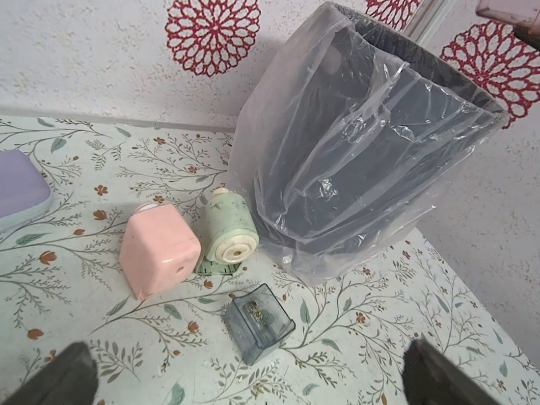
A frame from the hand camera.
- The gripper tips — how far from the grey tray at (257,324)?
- About 28.7 centimetres.
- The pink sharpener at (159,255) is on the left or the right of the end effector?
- Left.
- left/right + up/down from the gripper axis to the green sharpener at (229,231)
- Left 3.0 centimetres, down 12.3 centimetres.
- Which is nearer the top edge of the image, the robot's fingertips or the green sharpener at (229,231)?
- The green sharpener at (229,231).
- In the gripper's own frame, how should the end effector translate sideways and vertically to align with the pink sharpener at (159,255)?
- Left 9.0 centimetres, down 11.2 centimetres.
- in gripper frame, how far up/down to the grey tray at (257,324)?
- Down 21.6 centimetres.
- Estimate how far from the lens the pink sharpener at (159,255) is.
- About 30.1 centimetres.
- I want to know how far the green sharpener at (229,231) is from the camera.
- About 34.8 centimetres.
